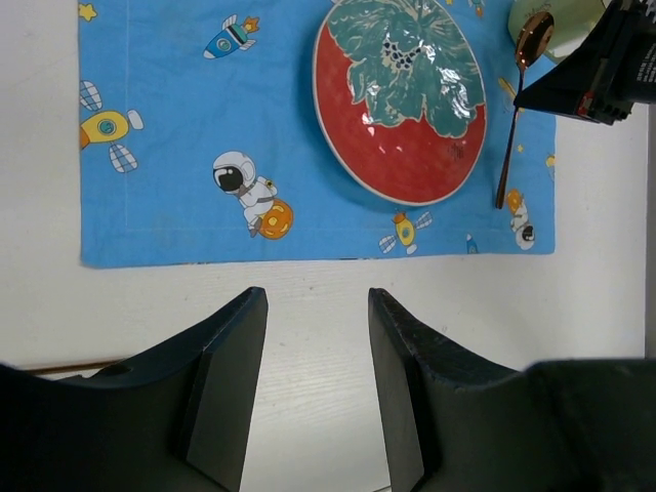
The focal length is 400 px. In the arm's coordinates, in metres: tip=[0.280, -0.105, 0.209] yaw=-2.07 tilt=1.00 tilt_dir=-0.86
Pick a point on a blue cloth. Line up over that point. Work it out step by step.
Blue cloth: pixel (206, 105)
Going straight down, the gripper lands at: (206, 277)
Gap right in the picture ≈ -0.002 m
Gap up in the picture ≈ 0.139 m
Picture right, in the arm's axes = (cos(yaw), sin(yaw)) = (cos(-2.07), sin(-2.07)) = (-0.479, -0.878)
Picture up, in the arm's axes = (-sin(yaw), cos(yaw)) = (0.878, -0.479)
Move = gap right × picture right + gap up × picture up = -0.002 × (-0.479, -0.878) + 0.139 × (0.878, -0.479) = (0.123, -0.065) m
Target = tip + move = (0.280, -0.105) + (0.123, -0.065) = (0.403, -0.170) m
Distance to move = √(0.123² + (-0.065)²) = 0.139 m
Lined up already (within 0.02 m)? 0.139 ≥ 0.02, so no
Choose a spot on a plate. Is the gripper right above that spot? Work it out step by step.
Plate: pixel (400, 92)
Going straight down, the gripper lands at: (206, 277)
Gap right in the picture ≈ 0.187 m
Gap up in the picture ≈ 0.182 m
Picture right, in the arm's axes = (cos(yaw), sin(yaw)) = (cos(-2.07), sin(-2.07)) = (-0.479, -0.878)
Picture up, in the arm's axes = (-sin(yaw), cos(yaw)) = (0.878, -0.479)
Move = gap right × picture right + gap up × picture up = 0.187 × (-0.479, -0.878) + 0.182 × (0.878, -0.479) = (0.070, -0.251) m
Target = tip + move = (0.280, -0.105) + (0.070, -0.251) = (0.350, -0.356) m
Distance to move = √(0.070² + (-0.251)²) = 0.261 m
Lined up (within 0.02 m)? 0.261 ≥ 0.02, so no
